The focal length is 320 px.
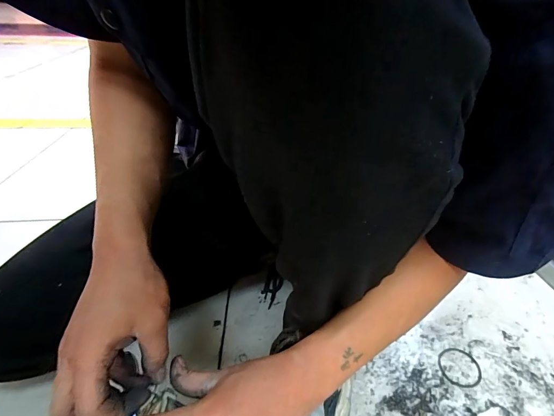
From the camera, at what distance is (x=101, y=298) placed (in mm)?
263

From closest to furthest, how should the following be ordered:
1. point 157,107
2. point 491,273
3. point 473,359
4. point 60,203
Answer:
point 491,273 → point 157,107 → point 473,359 → point 60,203

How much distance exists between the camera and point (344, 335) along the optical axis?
0.288 meters

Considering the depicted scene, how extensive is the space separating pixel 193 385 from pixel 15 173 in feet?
3.209

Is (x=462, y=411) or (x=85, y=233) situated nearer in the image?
(x=462, y=411)

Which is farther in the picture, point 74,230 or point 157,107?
point 74,230

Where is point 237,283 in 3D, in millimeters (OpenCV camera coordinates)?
(-68, 137, 585)

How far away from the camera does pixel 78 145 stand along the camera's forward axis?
1.233 m

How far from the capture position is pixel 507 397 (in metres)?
0.392

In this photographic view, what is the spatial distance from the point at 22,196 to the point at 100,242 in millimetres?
856

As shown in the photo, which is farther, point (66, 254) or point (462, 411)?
point (66, 254)

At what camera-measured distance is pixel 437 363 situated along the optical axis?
43.8 centimetres

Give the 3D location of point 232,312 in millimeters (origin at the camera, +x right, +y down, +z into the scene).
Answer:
(-70, 174, 540)

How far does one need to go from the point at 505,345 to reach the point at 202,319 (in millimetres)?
478

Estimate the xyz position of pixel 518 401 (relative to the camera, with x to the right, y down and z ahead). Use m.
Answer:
(0.325, 0.260, 0.387)

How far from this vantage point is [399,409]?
0.394 metres

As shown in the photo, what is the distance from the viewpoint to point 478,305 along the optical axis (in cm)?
50.8

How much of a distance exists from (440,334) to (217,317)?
36.1 cm

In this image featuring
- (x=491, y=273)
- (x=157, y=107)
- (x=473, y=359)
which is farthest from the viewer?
(x=473, y=359)

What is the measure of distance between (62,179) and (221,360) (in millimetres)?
916

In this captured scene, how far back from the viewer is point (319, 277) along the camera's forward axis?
0.283 metres

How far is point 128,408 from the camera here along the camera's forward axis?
0.246m

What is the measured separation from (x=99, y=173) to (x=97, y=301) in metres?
0.132
